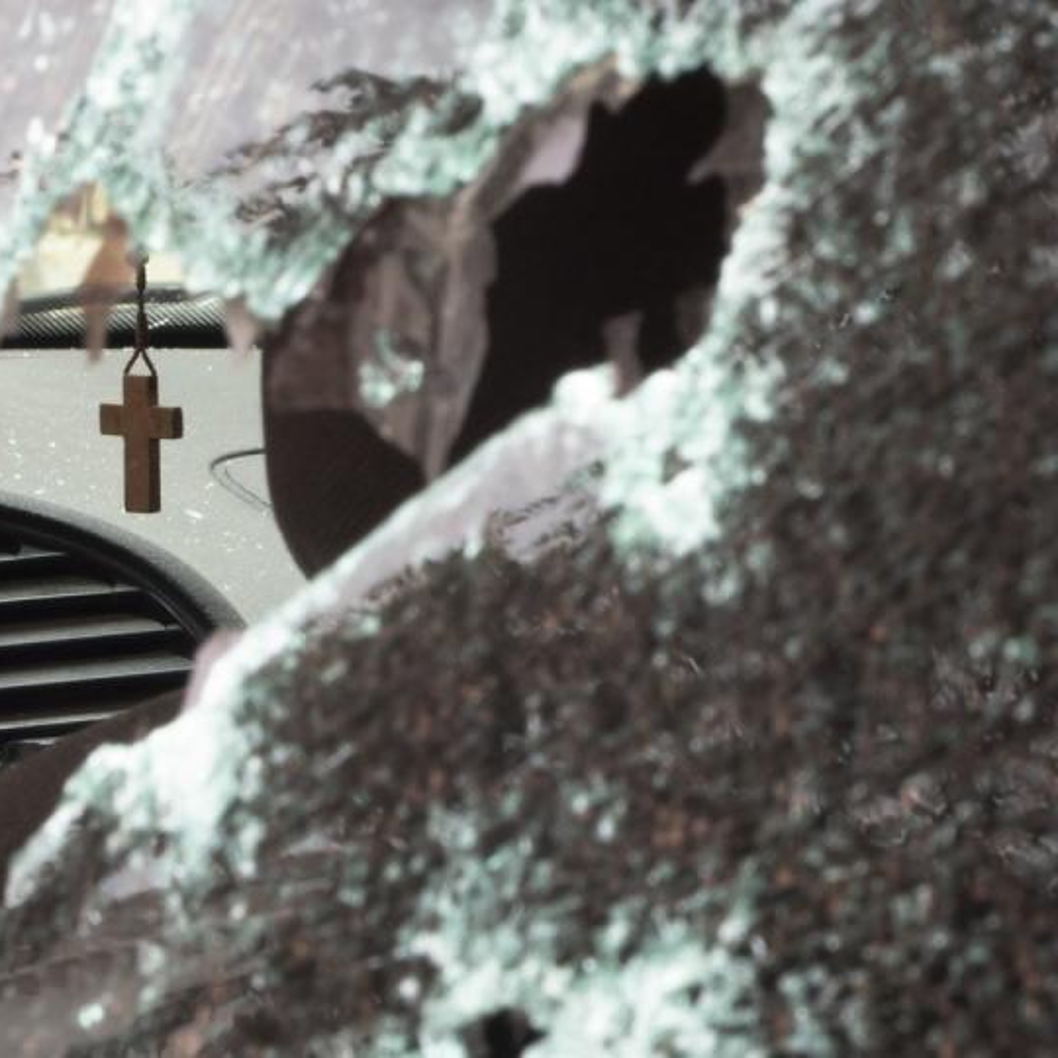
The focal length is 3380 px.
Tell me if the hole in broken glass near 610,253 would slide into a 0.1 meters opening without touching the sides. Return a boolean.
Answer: True
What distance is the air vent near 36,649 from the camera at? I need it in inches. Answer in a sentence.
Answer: Looking through the camera, the air vent near 36,649 is about 44.0 inches away.
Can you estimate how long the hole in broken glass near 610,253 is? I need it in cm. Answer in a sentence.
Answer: Tip to tip, the hole in broken glass near 610,253 measures about 12.0 centimeters.
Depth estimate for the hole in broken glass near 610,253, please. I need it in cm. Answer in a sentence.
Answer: The hole in broken glass near 610,253 appears at a camera distance of 88.0 centimeters.
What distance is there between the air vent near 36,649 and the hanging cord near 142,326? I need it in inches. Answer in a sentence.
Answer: A string stretched from the air vent near 36,649 to the hanging cord near 142,326 would measure 7.3 inches.
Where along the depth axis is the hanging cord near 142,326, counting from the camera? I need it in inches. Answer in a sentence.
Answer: In camera coordinates, the hanging cord near 142,326 has a depth of 37.9 inches.
